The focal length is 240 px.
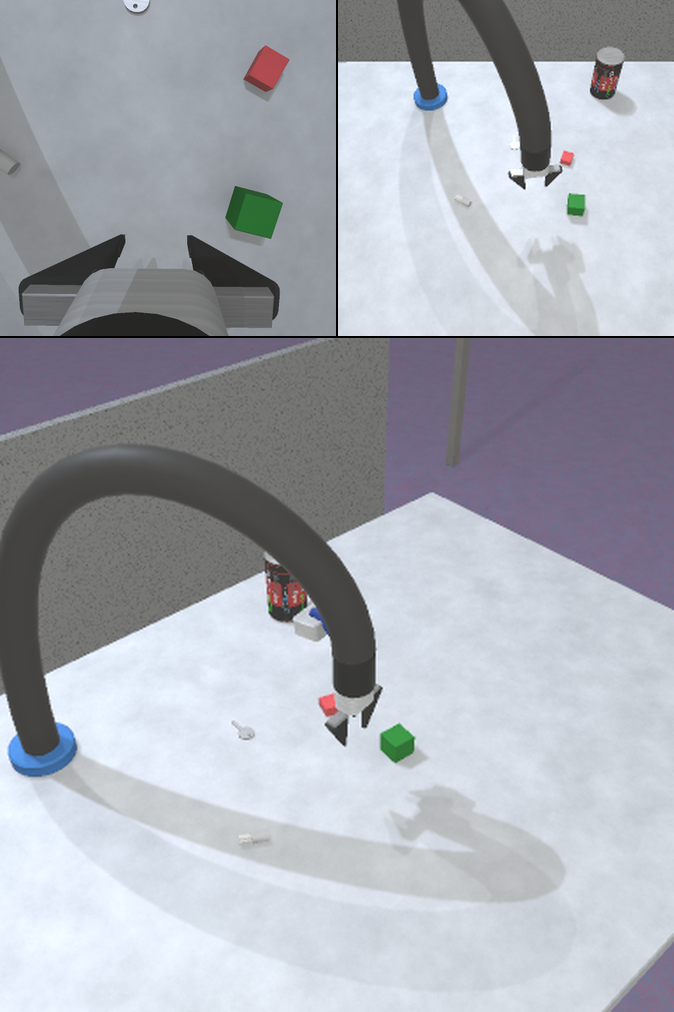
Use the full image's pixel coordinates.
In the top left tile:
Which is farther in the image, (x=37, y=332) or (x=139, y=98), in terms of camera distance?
(x=37, y=332)

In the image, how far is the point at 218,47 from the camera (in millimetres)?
217

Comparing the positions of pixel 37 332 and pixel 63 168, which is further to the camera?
pixel 37 332

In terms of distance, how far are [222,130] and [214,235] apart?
0.106m

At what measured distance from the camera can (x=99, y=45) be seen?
215mm

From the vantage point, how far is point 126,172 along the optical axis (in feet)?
0.756

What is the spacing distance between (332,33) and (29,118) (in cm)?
29.0

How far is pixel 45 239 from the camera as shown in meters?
0.238

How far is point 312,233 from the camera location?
24.2 cm

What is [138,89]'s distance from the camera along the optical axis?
0.221 meters

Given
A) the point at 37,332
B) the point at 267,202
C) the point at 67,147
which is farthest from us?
the point at 37,332

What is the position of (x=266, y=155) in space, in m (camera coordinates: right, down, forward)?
(0.095, -0.013, 0.231)

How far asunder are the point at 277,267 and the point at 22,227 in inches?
10.34

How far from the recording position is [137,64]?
0.218 m

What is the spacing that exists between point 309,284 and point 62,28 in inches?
13.75

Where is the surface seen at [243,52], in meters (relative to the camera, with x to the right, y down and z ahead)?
(0.069, -0.106, 0.218)

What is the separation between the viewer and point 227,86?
0.222 m
